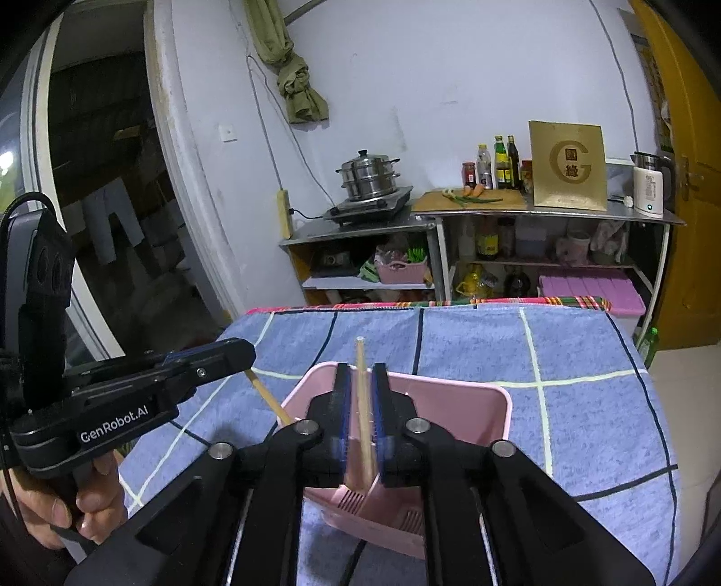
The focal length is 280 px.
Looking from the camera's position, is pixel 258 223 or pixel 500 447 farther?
pixel 258 223

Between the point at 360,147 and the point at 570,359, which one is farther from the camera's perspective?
the point at 360,147

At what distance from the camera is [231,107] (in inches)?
36.37

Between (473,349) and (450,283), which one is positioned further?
(450,283)

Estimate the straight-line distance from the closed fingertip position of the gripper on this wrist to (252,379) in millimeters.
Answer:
75

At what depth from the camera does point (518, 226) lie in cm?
111.2

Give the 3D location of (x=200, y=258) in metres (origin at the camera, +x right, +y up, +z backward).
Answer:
(-0.746, 0.207, -1.149)

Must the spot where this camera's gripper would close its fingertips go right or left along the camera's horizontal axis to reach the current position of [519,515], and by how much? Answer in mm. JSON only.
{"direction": "right", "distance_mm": 35}

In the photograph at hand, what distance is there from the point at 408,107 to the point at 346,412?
4.863 feet

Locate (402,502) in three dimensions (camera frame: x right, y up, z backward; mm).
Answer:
(41, -190, -212)

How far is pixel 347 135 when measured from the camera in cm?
133.9

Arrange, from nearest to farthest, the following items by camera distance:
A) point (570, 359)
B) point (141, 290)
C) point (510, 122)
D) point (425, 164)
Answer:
point (570, 359), point (510, 122), point (425, 164), point (141, 290)

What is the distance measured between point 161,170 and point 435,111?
2.65m

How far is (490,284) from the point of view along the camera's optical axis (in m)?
1.33

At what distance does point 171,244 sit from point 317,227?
244.0 centimetres

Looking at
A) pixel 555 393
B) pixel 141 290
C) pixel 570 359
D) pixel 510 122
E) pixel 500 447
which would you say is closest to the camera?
pixel 500 447

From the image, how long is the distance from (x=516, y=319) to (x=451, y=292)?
2.643 ft

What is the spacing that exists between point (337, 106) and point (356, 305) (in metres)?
1.31

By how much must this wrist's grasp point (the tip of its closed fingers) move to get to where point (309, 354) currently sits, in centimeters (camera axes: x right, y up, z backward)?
(-8.3, -4.9, -32.4)

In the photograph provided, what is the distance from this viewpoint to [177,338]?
7.098ft

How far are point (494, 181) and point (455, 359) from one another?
1.18 m

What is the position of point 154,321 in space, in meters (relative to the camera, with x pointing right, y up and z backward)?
(-2.464, -0.221, -2.689)

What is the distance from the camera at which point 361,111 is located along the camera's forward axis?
48.59 inches

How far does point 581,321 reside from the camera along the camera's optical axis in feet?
1.08

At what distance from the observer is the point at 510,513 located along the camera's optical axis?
42mm

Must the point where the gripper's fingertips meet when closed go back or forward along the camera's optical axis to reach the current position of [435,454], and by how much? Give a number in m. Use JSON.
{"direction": "back", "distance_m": 0.064}

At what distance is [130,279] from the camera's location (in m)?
2.46
